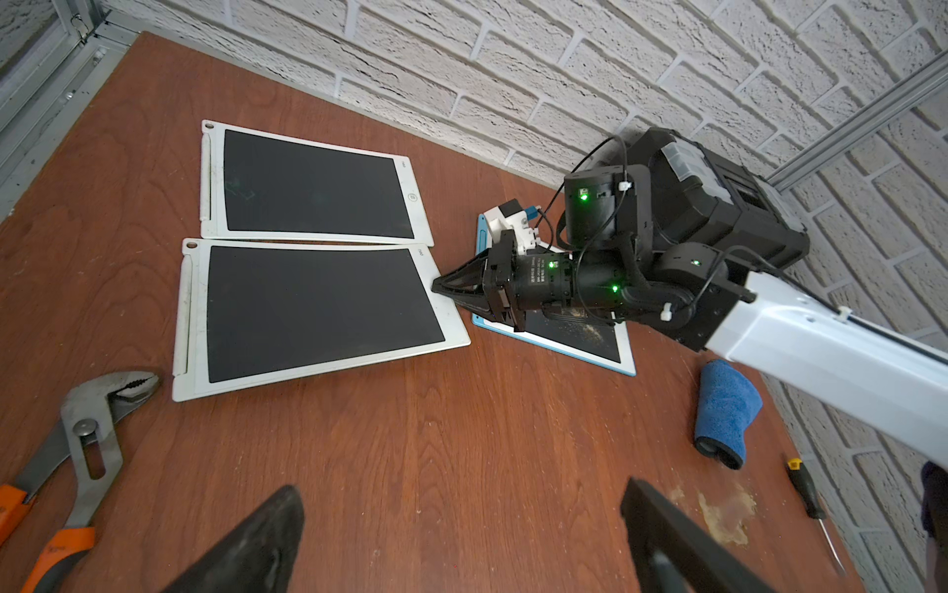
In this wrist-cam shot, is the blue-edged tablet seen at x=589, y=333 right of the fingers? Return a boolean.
True
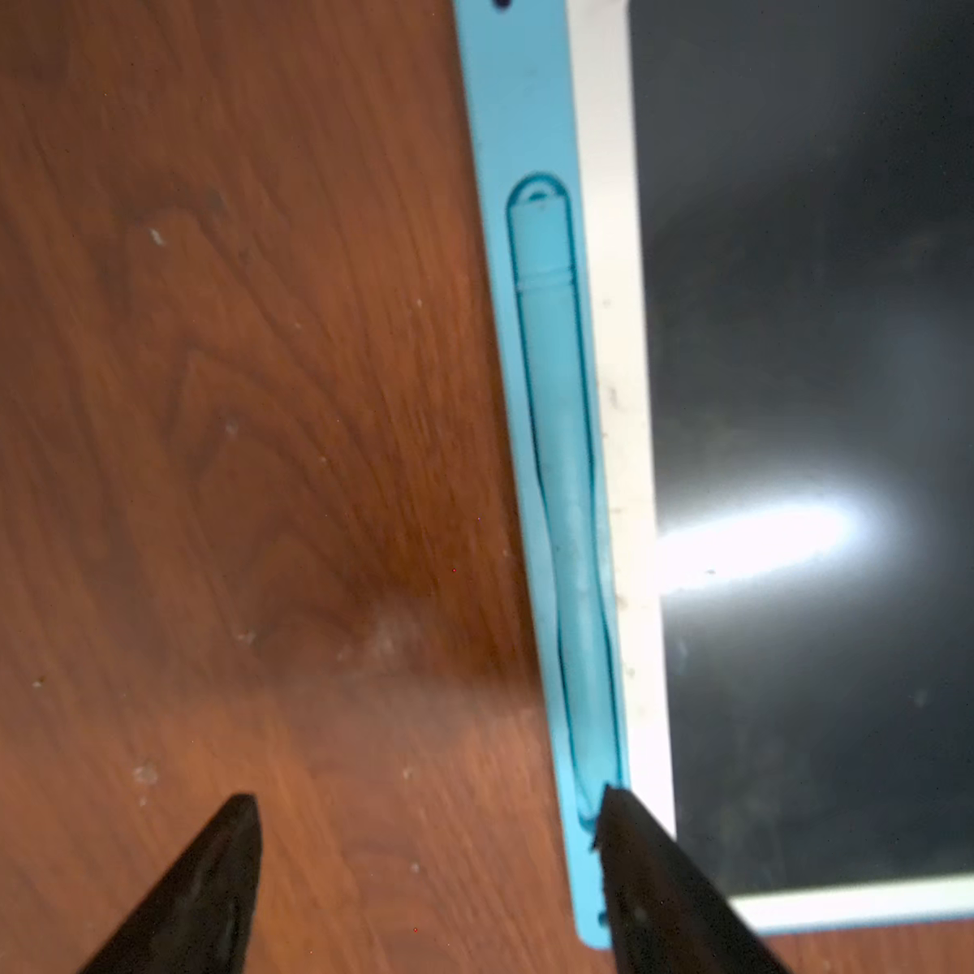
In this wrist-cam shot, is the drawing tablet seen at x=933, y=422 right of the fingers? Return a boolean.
True
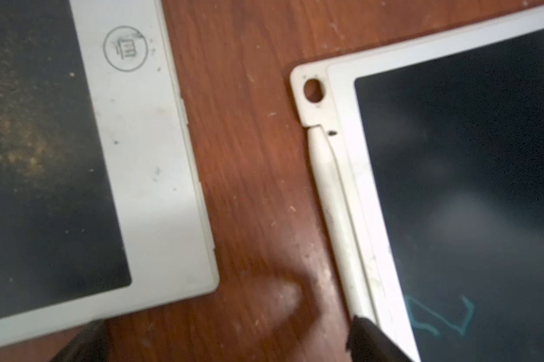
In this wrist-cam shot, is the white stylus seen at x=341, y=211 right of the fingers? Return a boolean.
True
